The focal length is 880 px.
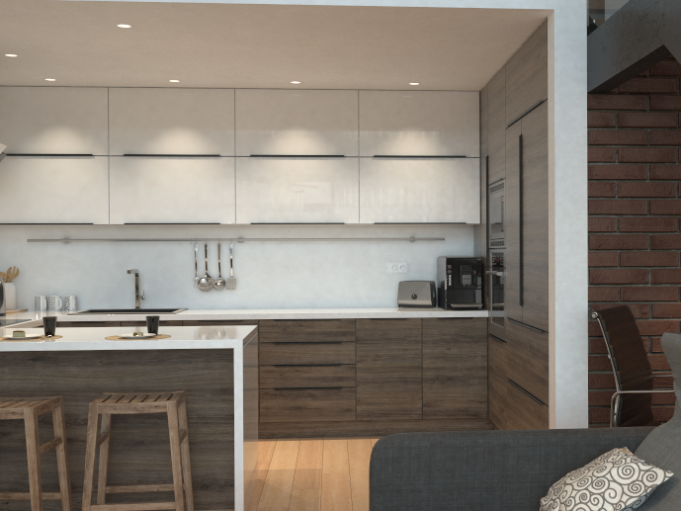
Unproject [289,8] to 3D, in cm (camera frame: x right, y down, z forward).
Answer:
(-24, -116, 416)

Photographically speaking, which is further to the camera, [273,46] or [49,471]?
[273,46]

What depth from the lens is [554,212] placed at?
4.11 m

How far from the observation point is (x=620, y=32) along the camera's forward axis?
143 inches

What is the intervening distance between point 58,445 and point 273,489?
1148 mm

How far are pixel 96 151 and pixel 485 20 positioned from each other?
10.0ft

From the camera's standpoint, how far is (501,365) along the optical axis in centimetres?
545

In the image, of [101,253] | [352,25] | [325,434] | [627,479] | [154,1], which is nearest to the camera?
[627,479]

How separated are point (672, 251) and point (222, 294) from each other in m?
3.43

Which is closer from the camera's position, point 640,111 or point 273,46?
point 640,111

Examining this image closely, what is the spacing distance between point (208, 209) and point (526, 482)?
3.85 metres

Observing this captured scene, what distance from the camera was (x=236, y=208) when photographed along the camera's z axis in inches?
243

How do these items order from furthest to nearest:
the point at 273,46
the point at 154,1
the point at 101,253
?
the point at 101,253
the point at 273,46
the point at 154,1

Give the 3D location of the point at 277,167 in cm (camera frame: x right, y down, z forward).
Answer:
(-44, -61, 617)

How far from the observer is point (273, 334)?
591cm

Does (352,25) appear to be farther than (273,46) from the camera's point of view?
No

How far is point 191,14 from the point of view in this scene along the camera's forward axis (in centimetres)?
429

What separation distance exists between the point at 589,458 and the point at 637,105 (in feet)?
6.55

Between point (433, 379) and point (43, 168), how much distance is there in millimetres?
3023

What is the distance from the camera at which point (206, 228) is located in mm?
6486

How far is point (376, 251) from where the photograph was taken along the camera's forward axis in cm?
650

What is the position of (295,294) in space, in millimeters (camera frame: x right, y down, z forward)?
(-331, 284, 6493)

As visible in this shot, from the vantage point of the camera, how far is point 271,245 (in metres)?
6.49
